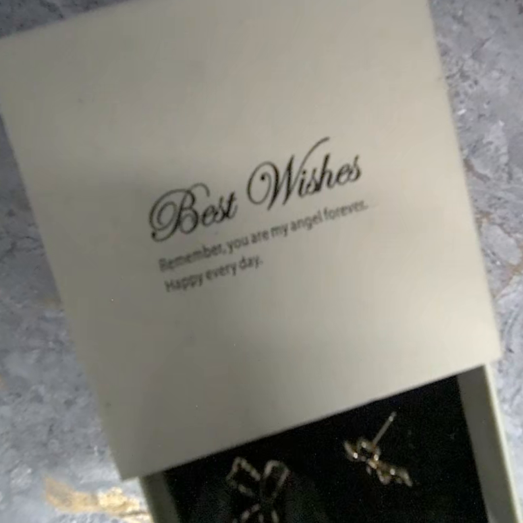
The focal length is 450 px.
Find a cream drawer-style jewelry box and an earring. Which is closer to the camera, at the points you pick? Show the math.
Cream drawer-style jewelry box: pixel (228, 117), depth ≈ 8.2 cm
Earring: pixel (363, 449), depth ≈ 12.0 cm
Depths: 8.2 < 12.0
Closer to the camera: cream drawer-style jewelry box
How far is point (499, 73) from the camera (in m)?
0.119
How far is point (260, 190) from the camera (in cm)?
8.3
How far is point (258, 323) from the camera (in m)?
0.085
